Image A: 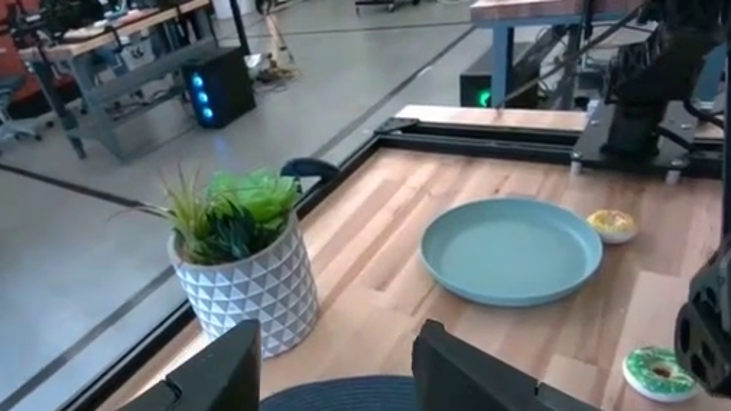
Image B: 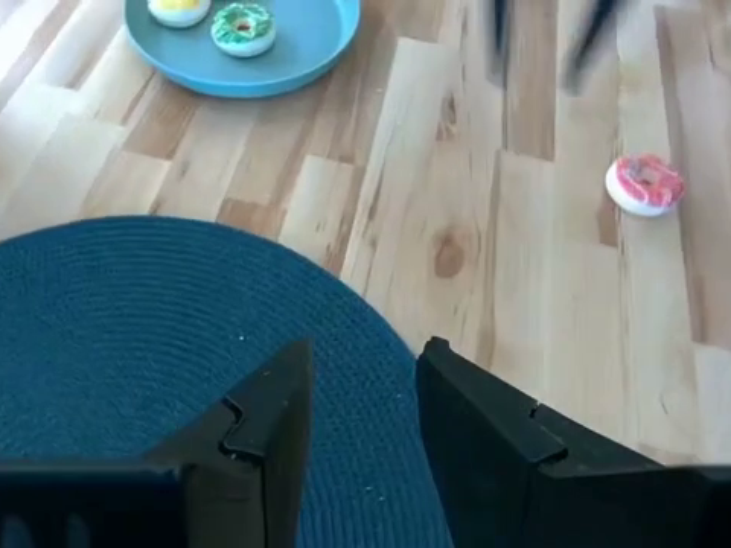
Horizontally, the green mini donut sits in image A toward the right.
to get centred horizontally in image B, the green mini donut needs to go right.
